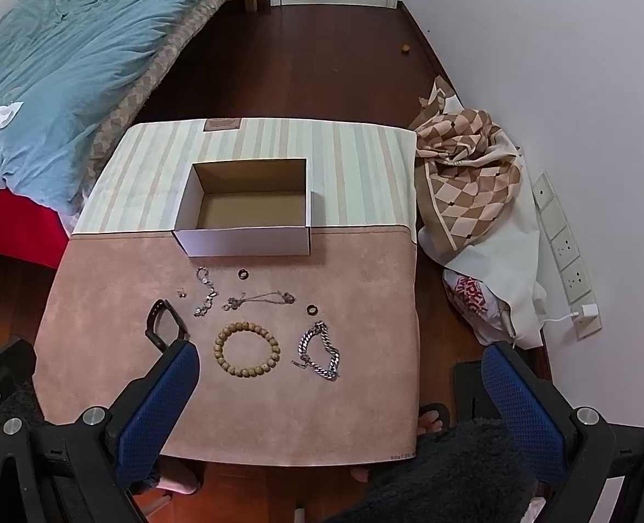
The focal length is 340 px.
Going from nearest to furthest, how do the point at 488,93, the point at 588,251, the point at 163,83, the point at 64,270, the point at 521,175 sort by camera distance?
the point at 64,270, the point at 588,251, the point at 521,175, the point at 488,93, the point at 163,83

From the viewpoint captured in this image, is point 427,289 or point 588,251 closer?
point 588,251

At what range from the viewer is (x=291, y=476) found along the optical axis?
2.240ft

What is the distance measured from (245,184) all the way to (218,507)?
73.6cm

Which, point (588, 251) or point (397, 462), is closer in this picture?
point (397, 462)

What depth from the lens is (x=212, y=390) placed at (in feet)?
1.241

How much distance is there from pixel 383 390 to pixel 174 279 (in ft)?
1.038

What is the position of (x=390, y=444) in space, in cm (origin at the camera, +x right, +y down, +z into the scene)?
(7.8, 21.6, 35.1)

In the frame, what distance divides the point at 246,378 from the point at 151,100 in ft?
4.989

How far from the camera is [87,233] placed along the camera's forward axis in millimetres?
482

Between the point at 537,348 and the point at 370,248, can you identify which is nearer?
the point at 370,248

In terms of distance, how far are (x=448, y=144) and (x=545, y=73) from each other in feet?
1.185

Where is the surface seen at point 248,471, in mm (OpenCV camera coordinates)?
(-180, 501, 684)

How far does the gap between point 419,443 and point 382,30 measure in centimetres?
217.5

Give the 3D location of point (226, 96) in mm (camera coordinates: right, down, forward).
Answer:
(-438, -732, 1353)

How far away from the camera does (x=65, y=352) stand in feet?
1.263

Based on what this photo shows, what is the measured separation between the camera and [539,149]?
0.753 m

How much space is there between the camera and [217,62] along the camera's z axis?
1.514 metres

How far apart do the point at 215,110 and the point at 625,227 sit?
147.6 cm

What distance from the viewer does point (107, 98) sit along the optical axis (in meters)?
0.577

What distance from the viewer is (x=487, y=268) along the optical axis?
0.745 meters

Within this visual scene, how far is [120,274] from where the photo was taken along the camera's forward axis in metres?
0.449

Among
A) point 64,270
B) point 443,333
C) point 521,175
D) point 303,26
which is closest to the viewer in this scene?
point 64,270
